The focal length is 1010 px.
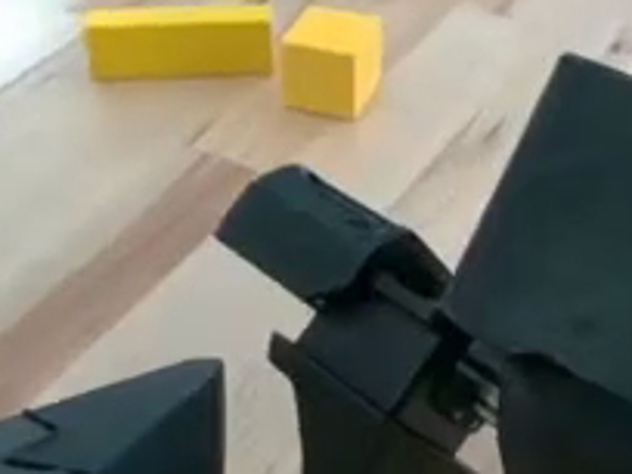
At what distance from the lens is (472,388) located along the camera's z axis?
19.5 cm

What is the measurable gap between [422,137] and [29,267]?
0.15 metres

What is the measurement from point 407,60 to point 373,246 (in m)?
0.25

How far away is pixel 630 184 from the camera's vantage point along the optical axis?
120mm

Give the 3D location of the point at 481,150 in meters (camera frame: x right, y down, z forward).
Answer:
(0.061, -0.032, 0.376)

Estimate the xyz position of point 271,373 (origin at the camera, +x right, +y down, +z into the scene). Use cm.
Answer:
(-1.3, 4.0, 29.3)

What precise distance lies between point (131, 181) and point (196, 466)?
28.4cm

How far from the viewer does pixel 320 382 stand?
7.33 inches

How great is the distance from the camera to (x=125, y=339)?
303mm

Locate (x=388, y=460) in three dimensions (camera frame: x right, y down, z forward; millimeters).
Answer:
(13, 40, 182)

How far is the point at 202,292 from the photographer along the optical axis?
1.046ft

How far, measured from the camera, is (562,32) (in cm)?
44.2

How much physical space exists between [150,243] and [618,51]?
21.9cm

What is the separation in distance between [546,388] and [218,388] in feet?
0.10

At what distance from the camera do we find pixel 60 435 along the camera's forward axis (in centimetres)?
7.6

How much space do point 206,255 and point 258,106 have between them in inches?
3.51

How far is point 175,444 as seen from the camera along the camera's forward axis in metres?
0.08

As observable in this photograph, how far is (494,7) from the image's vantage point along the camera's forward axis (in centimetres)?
45.7
